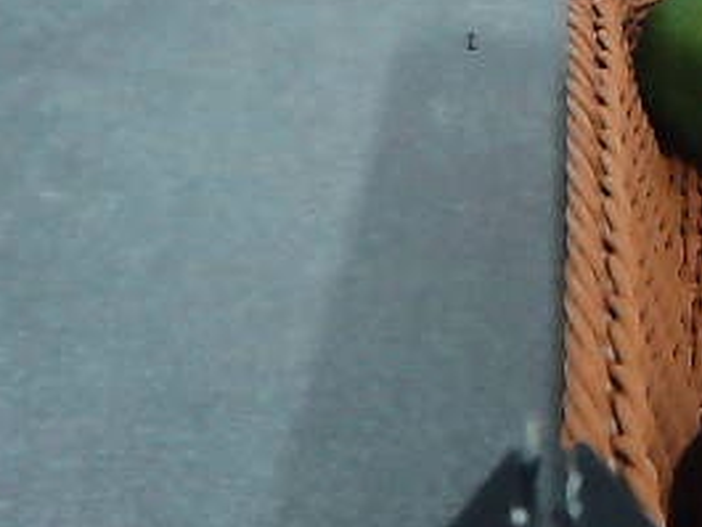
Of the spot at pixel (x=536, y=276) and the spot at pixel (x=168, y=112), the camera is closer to the spot at pixel (x=536, y=276).
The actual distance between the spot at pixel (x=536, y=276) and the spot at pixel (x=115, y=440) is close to 12 centimetres.
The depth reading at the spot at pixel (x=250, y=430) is 29 centimetres.
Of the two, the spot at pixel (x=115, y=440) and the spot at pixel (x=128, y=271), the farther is the spot at pixel (x=128, y=271).
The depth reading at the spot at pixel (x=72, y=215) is 37 centimetres.
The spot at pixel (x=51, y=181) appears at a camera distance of 38 centimetres.
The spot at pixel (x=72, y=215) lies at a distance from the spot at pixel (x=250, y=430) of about 11 centimetres.
